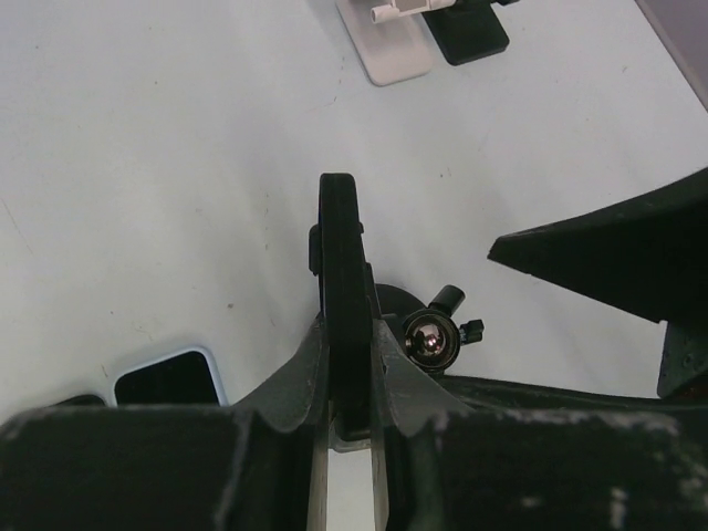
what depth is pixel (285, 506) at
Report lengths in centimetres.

6.0 cm

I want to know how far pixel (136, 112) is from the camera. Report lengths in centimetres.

38.0 cm

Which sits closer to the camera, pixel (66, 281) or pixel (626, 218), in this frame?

pixel (626, 218)

